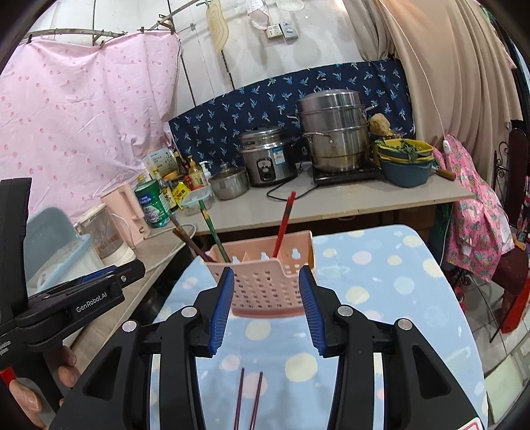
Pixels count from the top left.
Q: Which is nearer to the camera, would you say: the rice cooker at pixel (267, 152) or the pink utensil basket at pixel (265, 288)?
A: The pink utensil basket is closer.
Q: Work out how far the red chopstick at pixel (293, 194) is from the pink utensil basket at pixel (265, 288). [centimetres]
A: 16 cm
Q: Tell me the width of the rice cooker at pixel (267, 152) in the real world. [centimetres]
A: Maybe 23 cm.
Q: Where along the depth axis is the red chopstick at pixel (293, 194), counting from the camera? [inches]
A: Looks like 12 in.
